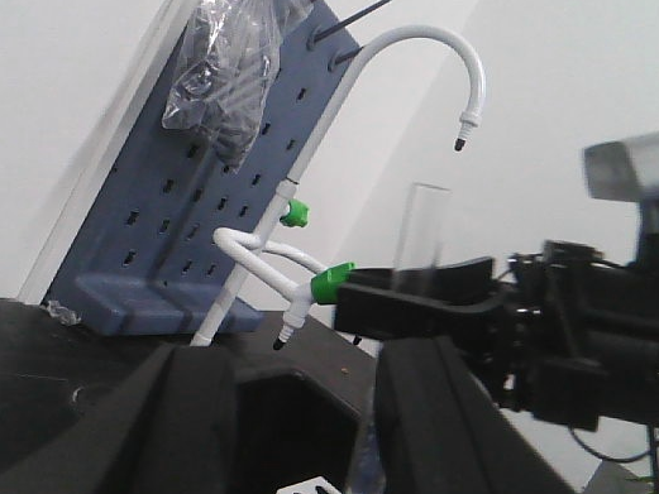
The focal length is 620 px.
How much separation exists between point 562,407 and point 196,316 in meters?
0.656

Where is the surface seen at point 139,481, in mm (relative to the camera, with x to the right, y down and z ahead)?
(-25, 31, 82)

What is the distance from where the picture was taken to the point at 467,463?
0.088 metres

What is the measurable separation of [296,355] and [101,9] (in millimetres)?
690

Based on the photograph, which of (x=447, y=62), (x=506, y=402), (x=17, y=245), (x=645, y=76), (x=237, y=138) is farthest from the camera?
(x=447, y=62)

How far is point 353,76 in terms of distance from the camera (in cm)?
81.0

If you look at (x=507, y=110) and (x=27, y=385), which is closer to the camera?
(x=27, y=385)

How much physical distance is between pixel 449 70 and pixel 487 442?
1.429 m

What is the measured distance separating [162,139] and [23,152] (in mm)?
169

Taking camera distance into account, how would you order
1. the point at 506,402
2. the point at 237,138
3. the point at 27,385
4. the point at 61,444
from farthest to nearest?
the point at 237,138 → the point at 27,385 → the point at 506,402 → the point at 61,444

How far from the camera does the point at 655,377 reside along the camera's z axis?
307 mm

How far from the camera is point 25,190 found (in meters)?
0.673

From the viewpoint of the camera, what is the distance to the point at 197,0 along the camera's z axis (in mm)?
695

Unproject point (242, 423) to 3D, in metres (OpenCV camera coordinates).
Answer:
(-0.135, 0.271, 0.961)

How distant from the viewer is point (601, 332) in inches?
12.33

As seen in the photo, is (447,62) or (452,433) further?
(447,62)

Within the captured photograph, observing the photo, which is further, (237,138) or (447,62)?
(447,62)

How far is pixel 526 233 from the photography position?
1340 millimetres

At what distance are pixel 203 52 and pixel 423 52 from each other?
0.761m

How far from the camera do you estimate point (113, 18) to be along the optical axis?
0.655 meters

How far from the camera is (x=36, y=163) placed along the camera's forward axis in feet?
2.188

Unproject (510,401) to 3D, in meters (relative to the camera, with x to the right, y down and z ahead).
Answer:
(0.089, 0.076, 0.315)

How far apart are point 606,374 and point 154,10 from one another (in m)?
0.611
